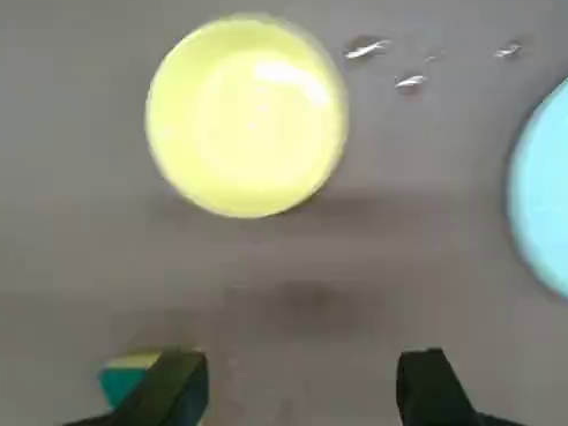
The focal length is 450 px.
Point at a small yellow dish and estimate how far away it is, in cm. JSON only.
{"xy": [246, 110], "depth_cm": 30.5}
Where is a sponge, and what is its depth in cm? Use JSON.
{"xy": [124, 372], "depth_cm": 32.9}
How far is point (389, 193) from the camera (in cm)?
32.5
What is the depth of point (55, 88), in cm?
31.7
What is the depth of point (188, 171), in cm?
29.4
